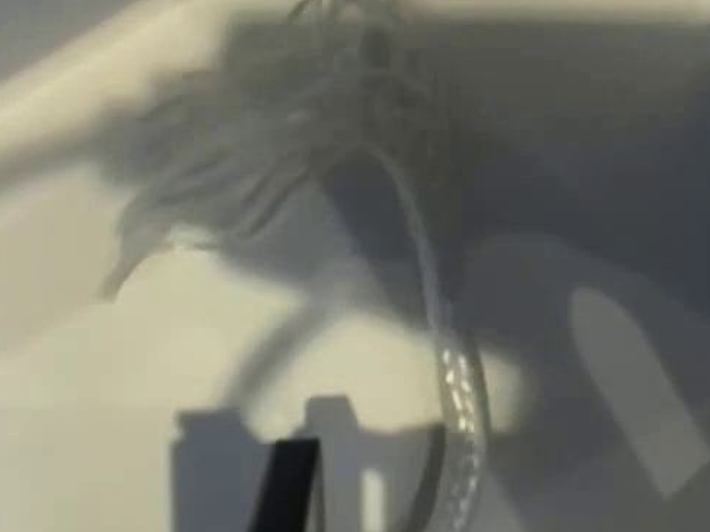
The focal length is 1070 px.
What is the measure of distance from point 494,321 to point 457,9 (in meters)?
0.055

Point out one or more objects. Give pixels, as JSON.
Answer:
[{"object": "thin whitish cord", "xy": [459, 423]}]

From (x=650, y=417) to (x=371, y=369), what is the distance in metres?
0.052

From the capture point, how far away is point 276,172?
0.190 metres

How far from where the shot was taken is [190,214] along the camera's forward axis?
19.0 cm

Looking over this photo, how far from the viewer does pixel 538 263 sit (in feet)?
0.622

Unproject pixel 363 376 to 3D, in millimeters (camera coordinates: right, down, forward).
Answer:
(2, 20, 189)

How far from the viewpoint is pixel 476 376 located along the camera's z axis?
0.621ft

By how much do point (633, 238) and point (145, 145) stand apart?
3.43 inches

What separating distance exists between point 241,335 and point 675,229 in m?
0.080

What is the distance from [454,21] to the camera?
0.189m

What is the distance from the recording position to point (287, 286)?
190mm

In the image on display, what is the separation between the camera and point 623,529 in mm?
189

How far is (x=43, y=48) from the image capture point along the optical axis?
0.187 metres

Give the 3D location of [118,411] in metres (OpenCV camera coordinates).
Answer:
(-0.041, 0.026, 0.191)
